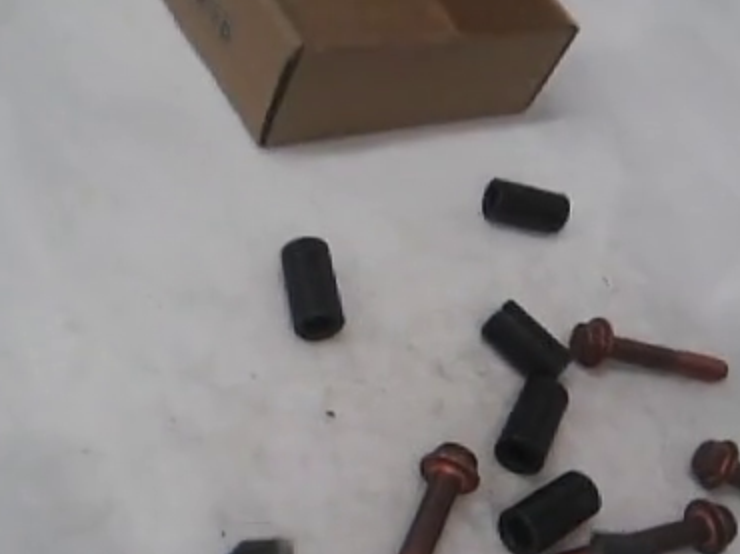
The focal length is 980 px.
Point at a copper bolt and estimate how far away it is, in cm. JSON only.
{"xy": [717, 461], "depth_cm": 34.8}
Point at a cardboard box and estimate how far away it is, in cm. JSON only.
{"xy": [343, 19], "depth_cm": 43.5}
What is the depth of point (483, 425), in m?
0.33
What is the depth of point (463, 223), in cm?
38.5
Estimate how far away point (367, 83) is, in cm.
36.9
